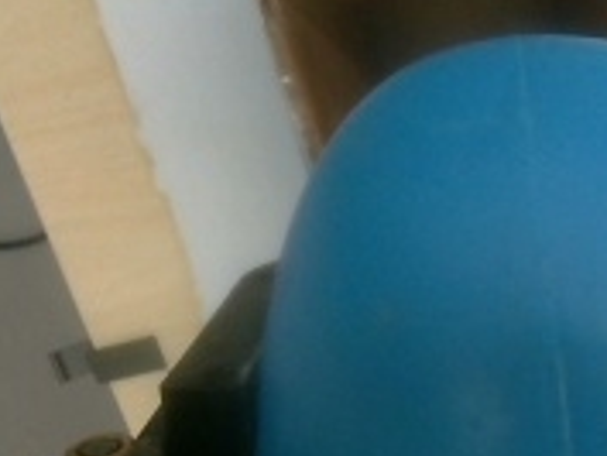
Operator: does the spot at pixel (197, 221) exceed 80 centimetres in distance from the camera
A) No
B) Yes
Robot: A
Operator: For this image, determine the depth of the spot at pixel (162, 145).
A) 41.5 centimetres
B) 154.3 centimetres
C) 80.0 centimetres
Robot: A
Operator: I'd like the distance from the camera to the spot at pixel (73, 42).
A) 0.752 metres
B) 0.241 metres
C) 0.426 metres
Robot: C
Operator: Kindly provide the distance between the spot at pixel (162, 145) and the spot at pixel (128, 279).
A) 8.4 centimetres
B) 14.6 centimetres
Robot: A
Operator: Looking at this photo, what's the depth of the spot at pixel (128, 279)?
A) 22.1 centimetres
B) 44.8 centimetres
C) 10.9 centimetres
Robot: B
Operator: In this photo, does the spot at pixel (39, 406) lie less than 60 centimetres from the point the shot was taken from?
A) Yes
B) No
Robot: B
